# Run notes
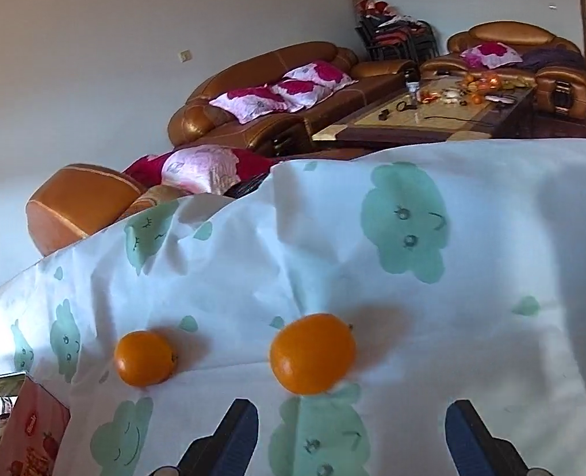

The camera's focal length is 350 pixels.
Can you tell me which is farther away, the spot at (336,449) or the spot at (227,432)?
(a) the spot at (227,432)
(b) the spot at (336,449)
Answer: b
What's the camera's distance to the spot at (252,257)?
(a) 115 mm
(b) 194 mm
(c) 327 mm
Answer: b
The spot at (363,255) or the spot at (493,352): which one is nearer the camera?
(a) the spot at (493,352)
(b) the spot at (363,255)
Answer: a
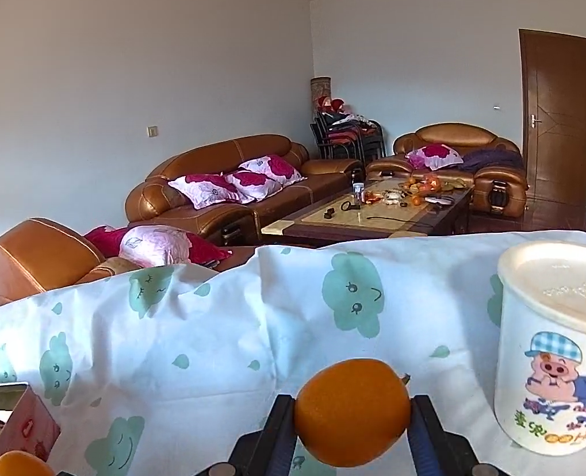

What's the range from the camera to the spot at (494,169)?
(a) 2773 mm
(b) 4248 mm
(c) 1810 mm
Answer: a
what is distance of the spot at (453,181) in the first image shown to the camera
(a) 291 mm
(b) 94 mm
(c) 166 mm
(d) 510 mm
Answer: c
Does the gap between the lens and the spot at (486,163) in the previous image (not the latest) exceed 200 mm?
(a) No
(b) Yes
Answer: a
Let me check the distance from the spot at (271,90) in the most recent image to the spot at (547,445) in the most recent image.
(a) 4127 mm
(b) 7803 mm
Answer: a
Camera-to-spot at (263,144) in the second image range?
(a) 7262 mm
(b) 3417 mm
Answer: b
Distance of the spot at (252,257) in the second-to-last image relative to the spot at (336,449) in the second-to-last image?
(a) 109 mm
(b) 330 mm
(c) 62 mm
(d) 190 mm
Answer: a
